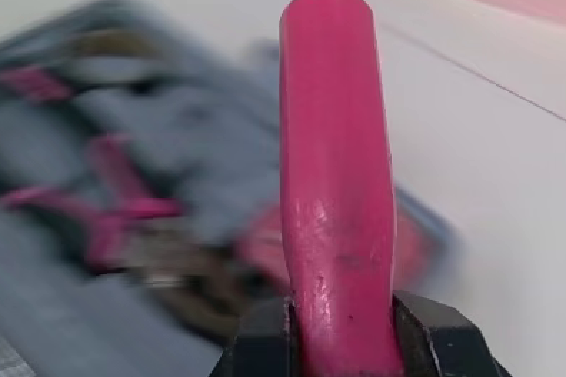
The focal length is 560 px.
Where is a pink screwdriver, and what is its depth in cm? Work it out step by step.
Pixel: (330, 182)
Edges: (293, 302), (390, 296)
Apparent span = √((390 - 293)² + (302 - 296)²) = 97 px
True span ≈ 1.6 cm
Distance = focal length × true span / apparent span = 560 × 1.6 / 97 = 9.2 cm
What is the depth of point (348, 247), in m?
0.089
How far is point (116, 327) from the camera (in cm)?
17.7
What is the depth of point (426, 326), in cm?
8.1
